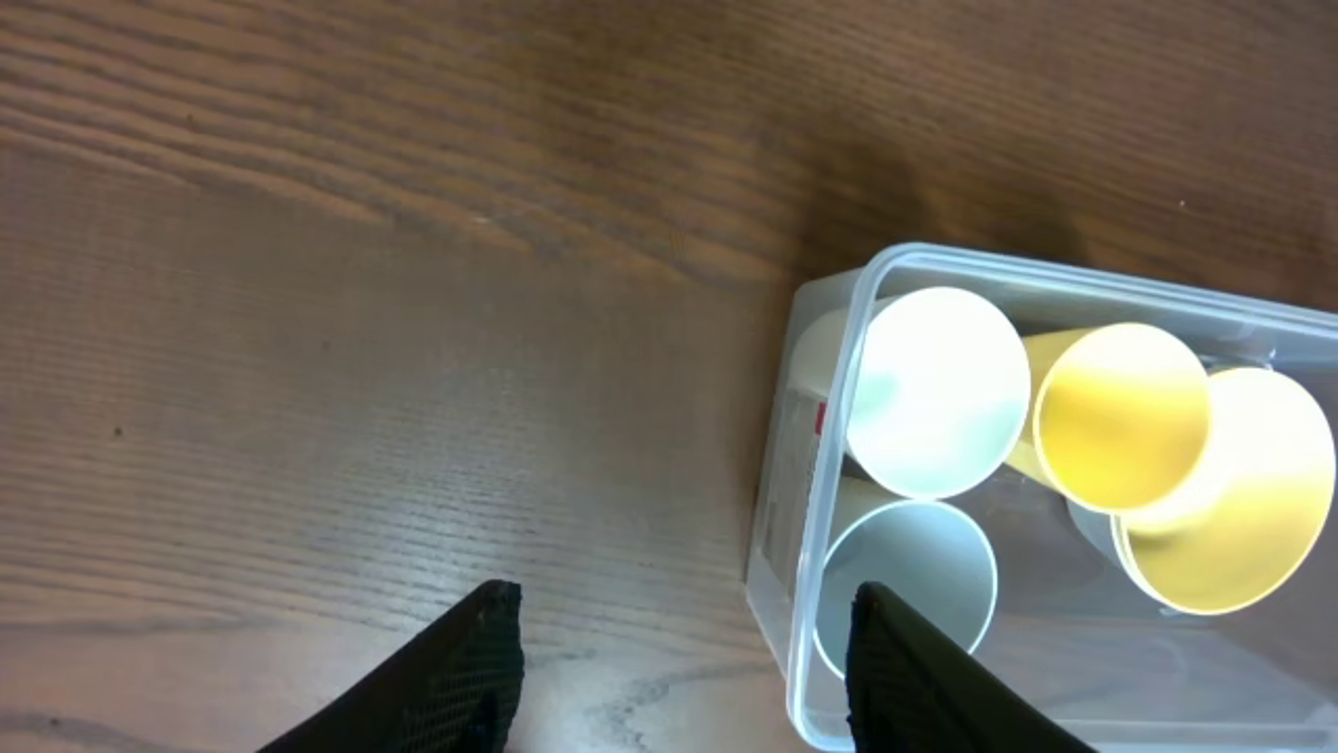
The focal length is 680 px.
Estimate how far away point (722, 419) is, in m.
0.327
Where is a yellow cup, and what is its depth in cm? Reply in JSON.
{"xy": [1117, 431], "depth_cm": 28.7}
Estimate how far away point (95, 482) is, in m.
0.279
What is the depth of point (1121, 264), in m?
0.358
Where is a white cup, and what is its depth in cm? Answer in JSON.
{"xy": [908, 544], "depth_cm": 29.9}
